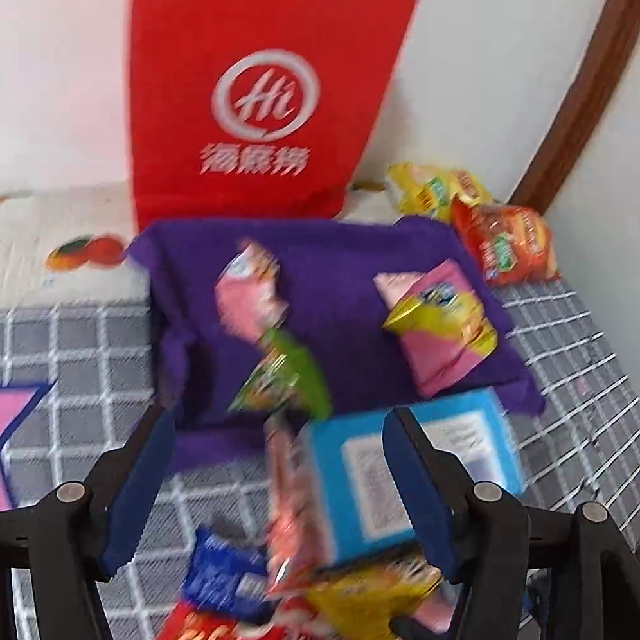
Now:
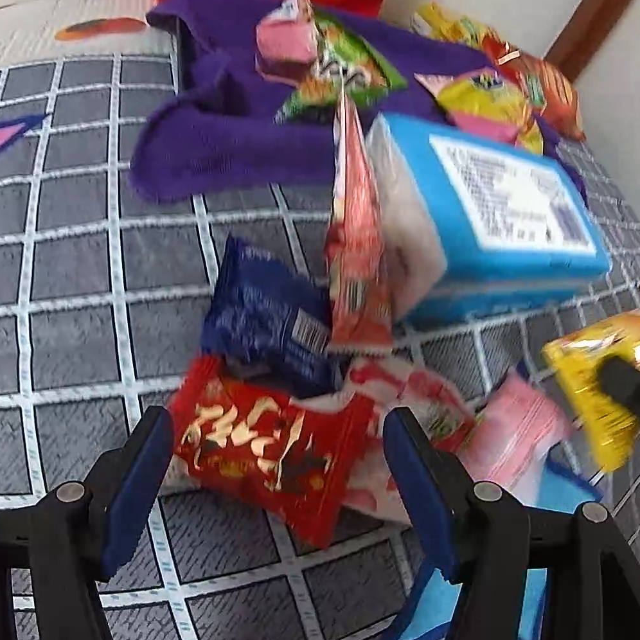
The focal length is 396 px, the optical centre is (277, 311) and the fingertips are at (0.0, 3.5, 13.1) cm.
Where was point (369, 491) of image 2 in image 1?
out of view
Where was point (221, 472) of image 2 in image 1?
out of view
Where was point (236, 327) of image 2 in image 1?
[202, 591]
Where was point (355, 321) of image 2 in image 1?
[282, 584]
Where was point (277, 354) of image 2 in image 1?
[227, 607]
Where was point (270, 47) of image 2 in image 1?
[227, 318]
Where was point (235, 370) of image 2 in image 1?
[204, 607]
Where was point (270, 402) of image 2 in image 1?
[222, 630]
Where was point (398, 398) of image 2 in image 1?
[310, 620]
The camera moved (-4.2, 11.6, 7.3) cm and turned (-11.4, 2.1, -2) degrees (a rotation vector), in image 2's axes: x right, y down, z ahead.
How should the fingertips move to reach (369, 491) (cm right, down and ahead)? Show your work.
Match in image 1: out of view, so can't triangulate
Depth by eye ≈ 13.0 cm
Right of the camera ≈ 3.3 cm
Down from the camera ≈ 6.5 cm
From the fingertips = (right, down, depth) - fingertips = (3.3, 6.5, 13.0) - (0.0, 3.5, 13.1) = (3.3, 3.0, -0.1) cm
Would the fingertips close on that exact spot? no
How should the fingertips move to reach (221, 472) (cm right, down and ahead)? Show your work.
Match in image 1: out of view, so can't triangulate
Depth by eye ≈ 11.6 cm
Right of the camera ≈ -1.8 cm
Down from the camera ≈ 5.0 cm
From the fingertips = (right, down, depth) - fingertips = (-1.8, 5.0, 11.6) - (0.0, 3.5, 13.1) = (-1.8, 1.5, -1.5) cm
Would the fingertips close on that exact spot? maybe
